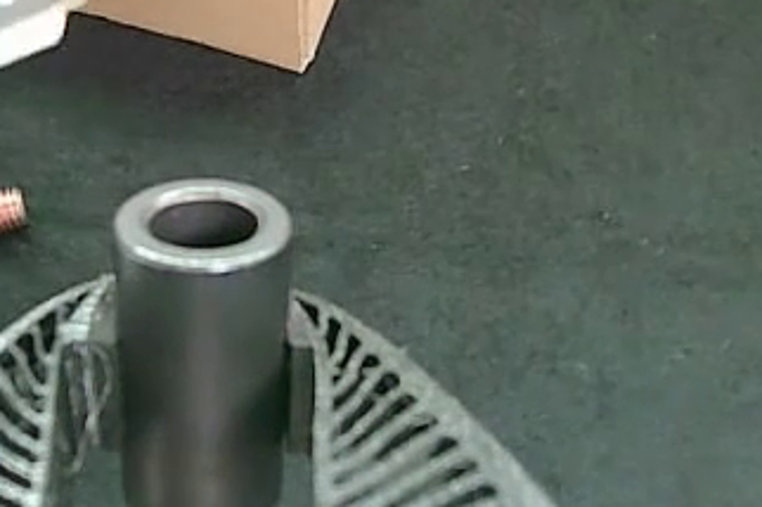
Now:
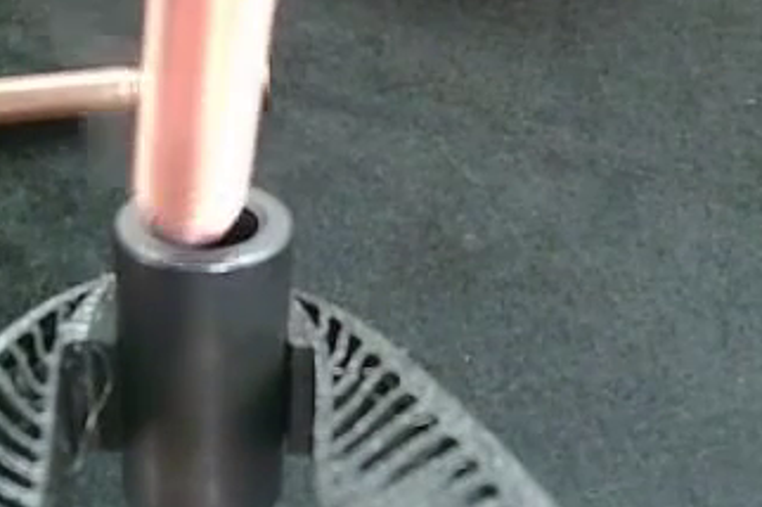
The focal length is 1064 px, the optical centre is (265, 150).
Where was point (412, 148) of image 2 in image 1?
hidden
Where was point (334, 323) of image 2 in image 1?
on the gripper
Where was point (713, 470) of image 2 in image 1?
out of view
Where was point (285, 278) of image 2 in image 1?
on the gripper
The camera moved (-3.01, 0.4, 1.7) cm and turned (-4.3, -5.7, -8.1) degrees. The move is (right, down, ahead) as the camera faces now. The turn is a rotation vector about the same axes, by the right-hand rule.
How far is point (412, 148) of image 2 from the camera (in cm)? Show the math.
In image 1: hidden, so can't triangulate
Estimated depth ≈ 21.8 cm
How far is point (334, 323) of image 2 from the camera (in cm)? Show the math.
In image 1: it moves with the camera, so can't triangulate
Estimated depth ≈ 12.5 cm
